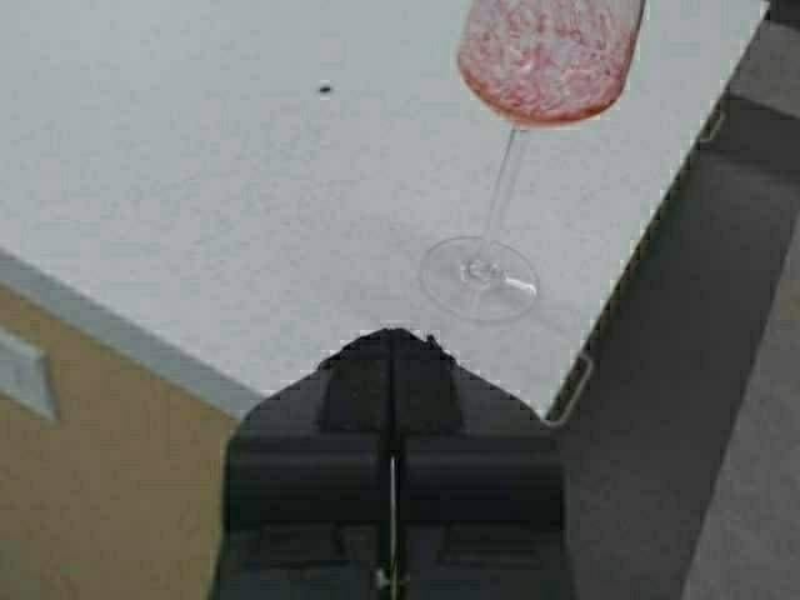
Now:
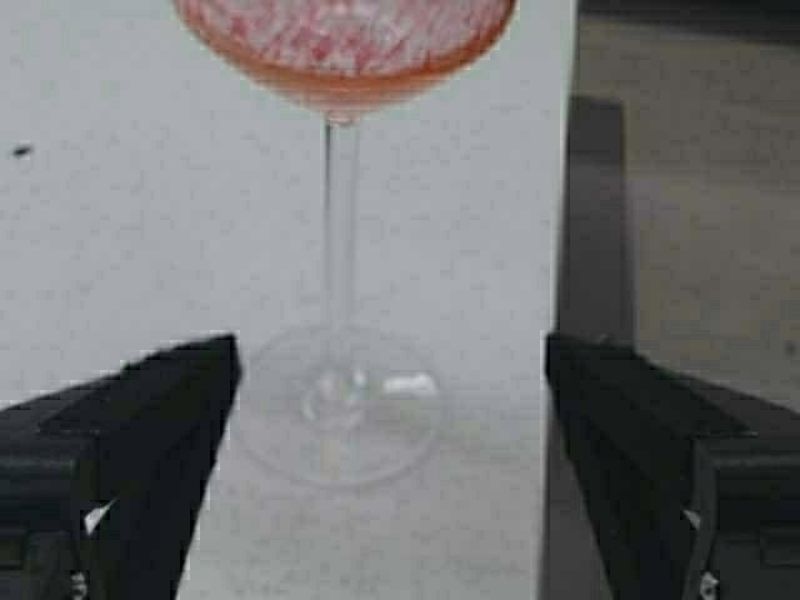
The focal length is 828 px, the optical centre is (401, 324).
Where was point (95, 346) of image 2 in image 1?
[351, 215]
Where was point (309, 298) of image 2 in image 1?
[478, 219]
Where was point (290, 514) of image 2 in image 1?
[438, 324]
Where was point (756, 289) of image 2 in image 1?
out of view
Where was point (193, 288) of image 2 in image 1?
[411, 196]
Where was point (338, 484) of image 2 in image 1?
[467, 317]
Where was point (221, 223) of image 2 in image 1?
[436, 162]
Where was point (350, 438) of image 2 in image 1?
[480, 298]
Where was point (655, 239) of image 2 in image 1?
out of view
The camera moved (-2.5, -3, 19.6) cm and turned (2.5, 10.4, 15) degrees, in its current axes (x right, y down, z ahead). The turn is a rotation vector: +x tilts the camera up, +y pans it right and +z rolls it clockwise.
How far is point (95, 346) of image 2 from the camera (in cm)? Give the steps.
In image 1: (351, 215)
Lens distortion: small
Without the rotation = (351, 215) rotated by (-2.5, -10.4, -15) degrees = (176, 285)
Shift in x = 176 − 95 = 81 px
Pixels from centre = 176 − 401 = -225 px
Depth = (focal length × move right − pixels from centre × move ahead) / shift = (828 × (-2.5) − (-225) × 19.6) / 81 = (-2070 − (-4410)) / 81 = 2340 / 81 = 28.9 cm
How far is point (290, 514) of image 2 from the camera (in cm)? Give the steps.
In image 1: (438, 324)
Lens distortion: small
Without the rotation = (438, 324) rotated by (-2.5, -10.4, -15) degrees = (292, 370)
Shift in y = 370 − 514 = -144 px
Pixels from centre = 370 − 324 = 46 px
Depth = (focal length × move down − pixels from centre × move ahead) / shift = (828 × (-3) − 46 × 19.6) / (-144) = (-2484 − 901.6) / (-144) = -3385.6 / (-144) = 23.5 cm
